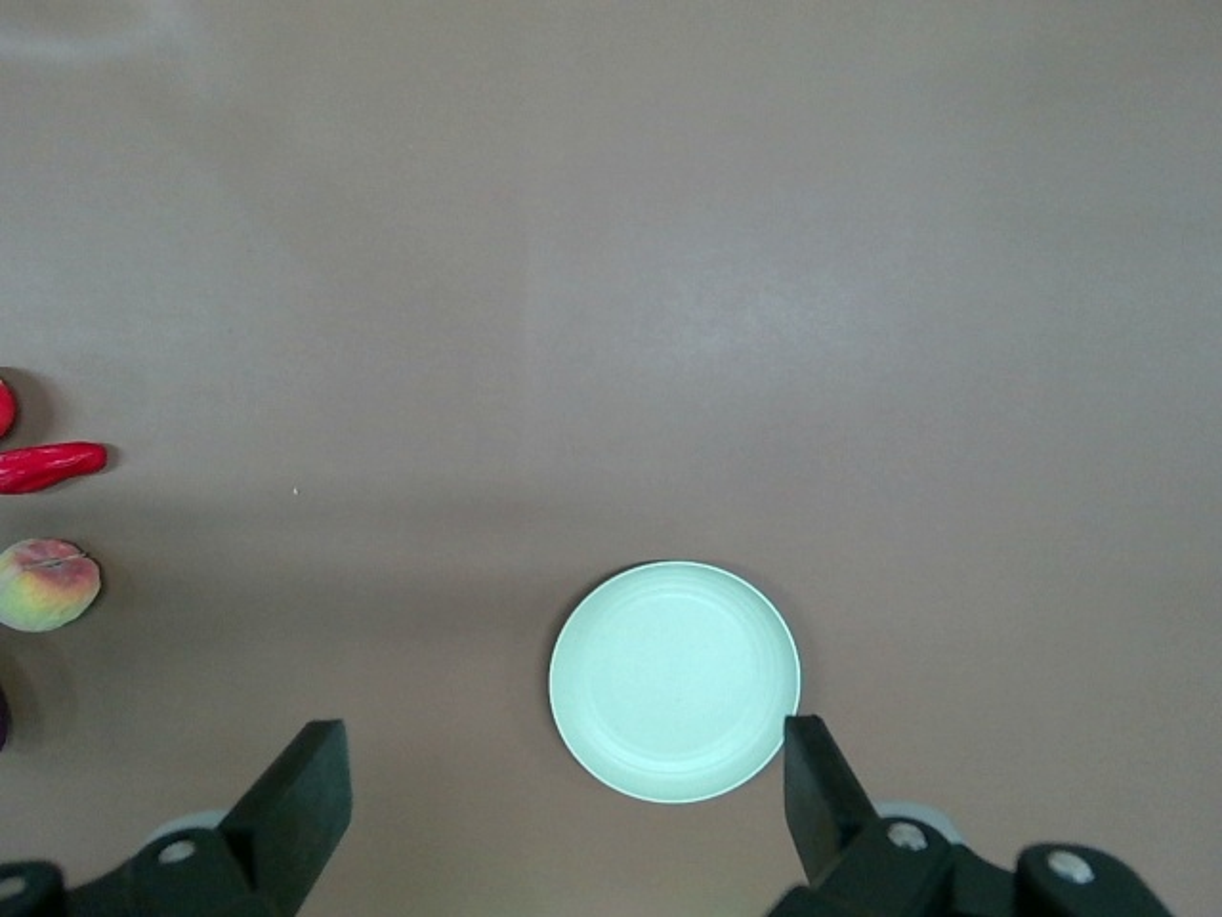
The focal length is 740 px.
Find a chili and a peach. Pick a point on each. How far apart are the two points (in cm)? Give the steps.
Chili: pixel (31, 469), depth ≈ 62.2 cm
Peach: pixel (48, 577), depth ≈ 62.0 cm
Gap across the image ≈ 9.4 cm
Depth gap = 62.2 − 62.0 = 0.2 cm
Straight-line distance = √(gap across the image² + depth gap²) = √(9.4² + 0.2²) = 9.4 cm
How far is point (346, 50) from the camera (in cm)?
62.1
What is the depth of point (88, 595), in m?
0.643
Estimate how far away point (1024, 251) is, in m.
0.636
